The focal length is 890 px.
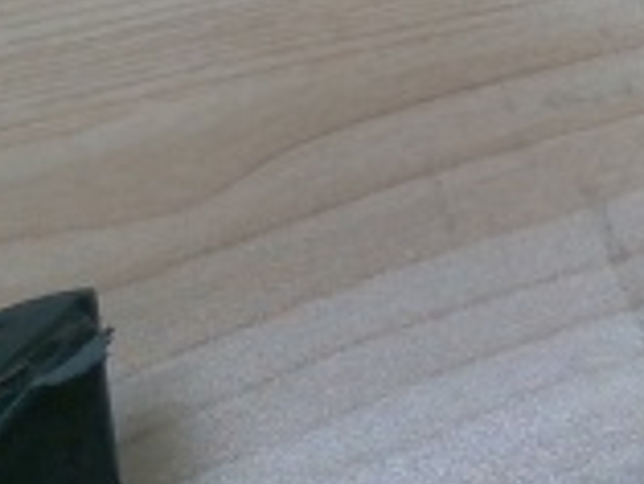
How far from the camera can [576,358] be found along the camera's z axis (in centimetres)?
10.7

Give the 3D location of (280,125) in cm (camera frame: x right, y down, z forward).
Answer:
(-0.5, -1.6, 12.7)

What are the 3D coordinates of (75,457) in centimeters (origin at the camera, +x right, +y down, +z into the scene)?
(-2.2, 2.0, 8.2)

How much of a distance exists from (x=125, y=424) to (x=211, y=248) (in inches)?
0.99

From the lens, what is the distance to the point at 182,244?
0.391 feet

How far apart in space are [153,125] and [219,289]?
1.09 inches

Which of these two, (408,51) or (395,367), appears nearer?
(395,367)

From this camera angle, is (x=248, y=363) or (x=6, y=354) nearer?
(x=6, y=354)

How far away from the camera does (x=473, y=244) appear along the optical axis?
4.54 inches

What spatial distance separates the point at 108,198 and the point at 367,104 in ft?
0.124

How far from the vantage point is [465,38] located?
13.1 cm

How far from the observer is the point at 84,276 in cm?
11.8

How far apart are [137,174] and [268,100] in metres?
0.021

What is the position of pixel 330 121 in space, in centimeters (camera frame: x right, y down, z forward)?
(0.2, -1.7, 12.6)

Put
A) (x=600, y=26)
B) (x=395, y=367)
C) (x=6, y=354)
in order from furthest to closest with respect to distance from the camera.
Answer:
(x=600, y=26) > (x=395, y=367) > (x=6, y=354)

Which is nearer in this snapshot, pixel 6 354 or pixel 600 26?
pixel 6 354

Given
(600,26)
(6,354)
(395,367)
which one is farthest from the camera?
(600,26)

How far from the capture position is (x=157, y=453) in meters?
0.107

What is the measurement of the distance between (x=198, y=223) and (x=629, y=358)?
0.192 feet

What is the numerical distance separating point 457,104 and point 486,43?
12 mm

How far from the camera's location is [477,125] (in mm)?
124

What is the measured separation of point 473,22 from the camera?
13.2 cm

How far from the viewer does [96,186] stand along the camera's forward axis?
12.4 cm
